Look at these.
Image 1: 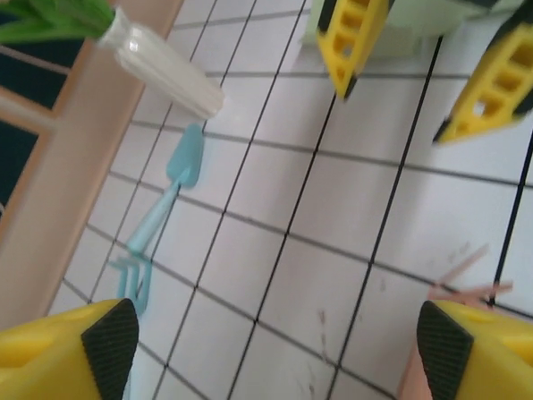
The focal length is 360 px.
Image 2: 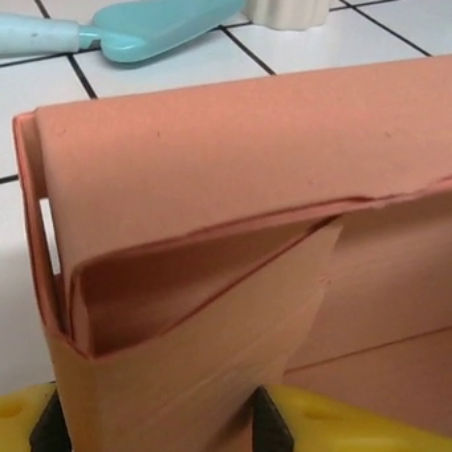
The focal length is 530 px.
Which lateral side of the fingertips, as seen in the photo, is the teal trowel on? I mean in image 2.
left

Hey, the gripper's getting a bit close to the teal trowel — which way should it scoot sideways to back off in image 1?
right

